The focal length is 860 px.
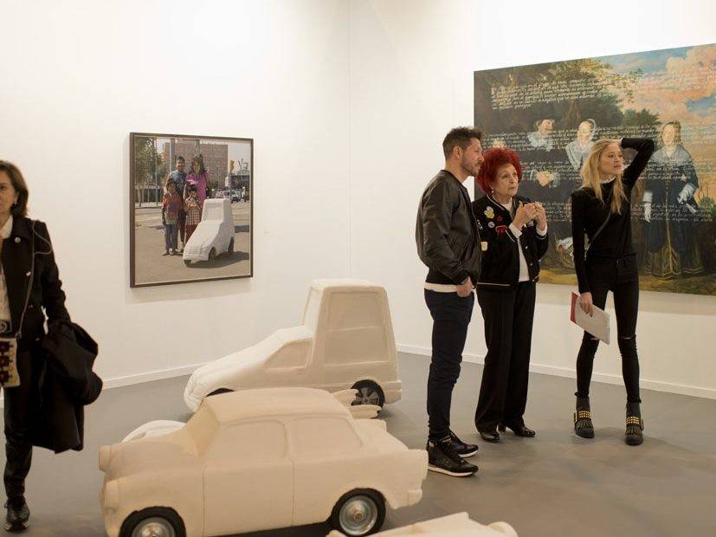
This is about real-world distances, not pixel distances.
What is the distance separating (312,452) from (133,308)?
3631 millimetres

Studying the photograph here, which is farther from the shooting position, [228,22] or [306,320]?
[228,22]

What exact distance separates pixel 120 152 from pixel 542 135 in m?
3.35

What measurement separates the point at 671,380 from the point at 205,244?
151 inches

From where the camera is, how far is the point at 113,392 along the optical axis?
6399 millimetres

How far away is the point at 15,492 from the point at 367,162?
5236 millimetres

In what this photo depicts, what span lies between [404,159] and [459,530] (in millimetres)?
5505

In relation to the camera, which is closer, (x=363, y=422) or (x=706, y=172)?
(x=363, y=422)

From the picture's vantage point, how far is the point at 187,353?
7.10 meters

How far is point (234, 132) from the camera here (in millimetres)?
7395

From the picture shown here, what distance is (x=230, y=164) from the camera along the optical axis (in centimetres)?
731

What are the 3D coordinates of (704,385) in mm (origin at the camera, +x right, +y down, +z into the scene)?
(2513, 851, 6225)

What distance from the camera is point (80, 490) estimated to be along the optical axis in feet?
13.8

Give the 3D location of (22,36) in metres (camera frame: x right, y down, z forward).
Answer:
(-2.33, -1.61, 5.97)

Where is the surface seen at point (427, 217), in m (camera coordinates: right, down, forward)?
(0.35, -0.26, 4.37)

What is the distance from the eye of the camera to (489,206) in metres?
4.95

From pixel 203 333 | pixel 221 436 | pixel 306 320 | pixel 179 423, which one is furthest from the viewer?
pixel 203 333

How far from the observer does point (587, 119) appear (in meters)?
6.73

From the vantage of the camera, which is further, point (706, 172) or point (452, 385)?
point (706, 172)

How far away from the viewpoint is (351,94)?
27.6 feet

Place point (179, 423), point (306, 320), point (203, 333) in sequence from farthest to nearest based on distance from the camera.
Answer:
point (203, 333), point (306, 320), point (179, 423)

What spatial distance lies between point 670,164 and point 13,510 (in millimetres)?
4905

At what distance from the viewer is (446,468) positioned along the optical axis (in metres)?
4.45
